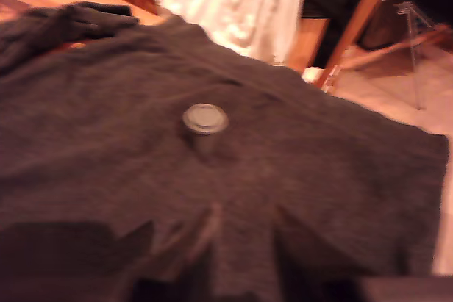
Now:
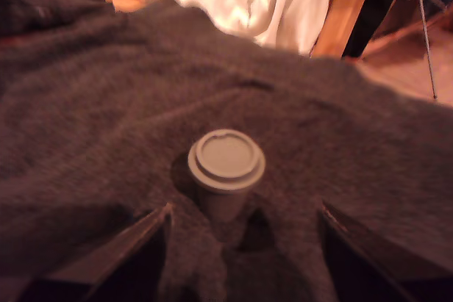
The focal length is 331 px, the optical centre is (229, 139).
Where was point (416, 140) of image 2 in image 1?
[325, 121]
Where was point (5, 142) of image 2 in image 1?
[80, 106]
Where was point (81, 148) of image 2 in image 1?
[124, 112]
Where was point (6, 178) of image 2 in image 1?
[84, 125]
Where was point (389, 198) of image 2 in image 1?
[298, 149]
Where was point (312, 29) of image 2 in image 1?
[284, 46]
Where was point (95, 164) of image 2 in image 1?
[133, 121]
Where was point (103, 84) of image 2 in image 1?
[135, 76]
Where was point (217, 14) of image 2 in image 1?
[216, 28]
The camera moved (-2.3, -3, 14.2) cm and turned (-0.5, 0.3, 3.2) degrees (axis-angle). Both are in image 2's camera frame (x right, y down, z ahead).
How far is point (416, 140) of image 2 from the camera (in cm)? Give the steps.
Match in image 1: (325, 121)
Lens distortion: small
With the camera's turn undone = (325, 121) rotated by (0.5, -0.3, -3.2) degrees = (322, 113)
Shift in x = 322 − 416 = -94 px
Pixels from centre = 322 − 229 = 93 px
Depth = (focal length × move right − pixels from centre × move ahead) ÷ shift = (331 × (-2.3) − 93 × 14.2) ÷ (-94) = (-761.3 − 1320.6) ÷ (-94) = -2081.9 ÷ (-94) = 22.1 cm
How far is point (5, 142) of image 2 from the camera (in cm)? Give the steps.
Match in image 1: (80, 106)
Lens distortion: small
With the camera's turn undone = (80, 106) rotated by (0.5, -0.3, -3.2) degrees = (76, 111)
Shift in x = 76 − 5 = 71 px
Pixels from centre = 76 − 229 = -153 px
Depth = (focal length × move right − pixels from centre × move ahead) ÷ shift = (331 × (-2.3) − (-153) × 14.2) ÷ 71 = (-761.3 − (-2172.6)) ÷ 71 = 1411.3 ÷ 71 = 19.9 cm
